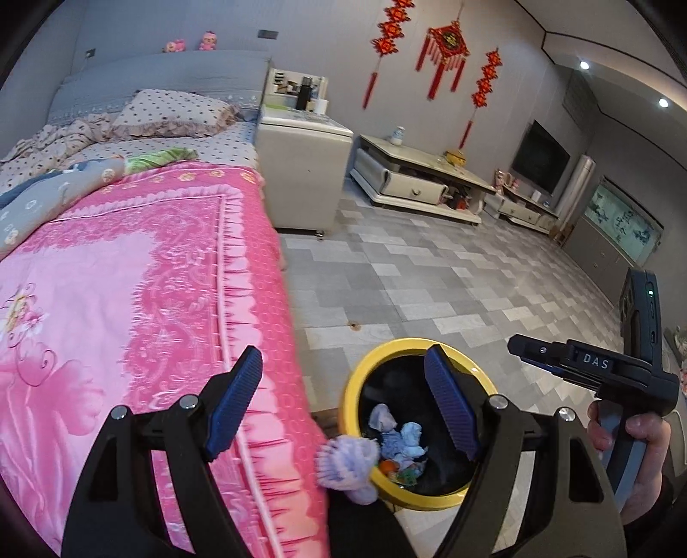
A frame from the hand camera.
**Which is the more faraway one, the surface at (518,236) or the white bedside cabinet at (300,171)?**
The surface at (518,236)

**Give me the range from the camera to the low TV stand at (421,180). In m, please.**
1.962 m

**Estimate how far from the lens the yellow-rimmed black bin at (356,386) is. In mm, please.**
323 mm

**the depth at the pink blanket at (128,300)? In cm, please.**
26.6 cm

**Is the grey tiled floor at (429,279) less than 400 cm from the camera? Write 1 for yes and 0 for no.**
1

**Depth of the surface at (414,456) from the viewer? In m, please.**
0.450 m

